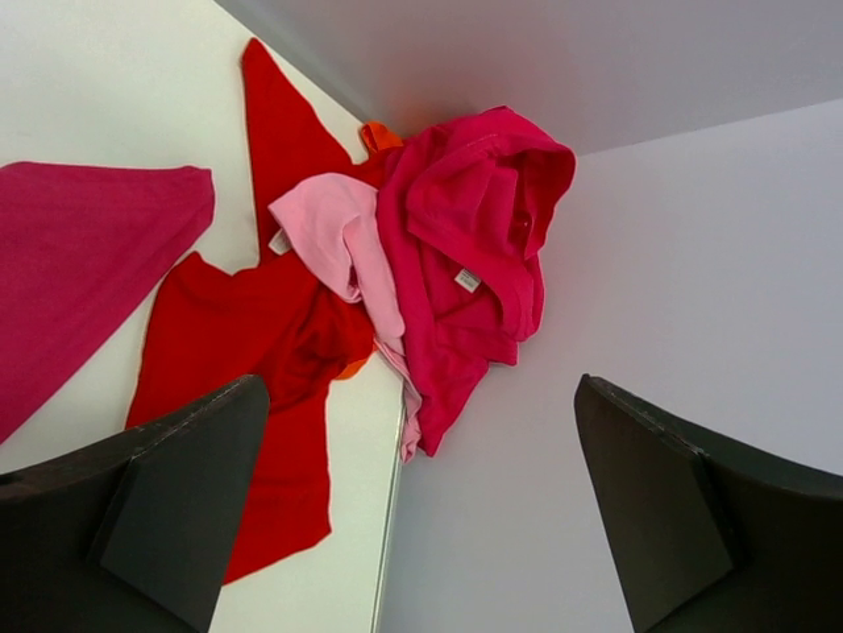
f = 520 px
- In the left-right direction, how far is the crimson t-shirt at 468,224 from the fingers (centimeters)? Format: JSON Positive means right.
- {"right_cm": 4.6}
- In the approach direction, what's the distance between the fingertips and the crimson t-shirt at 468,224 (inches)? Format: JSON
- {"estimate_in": 11.9}
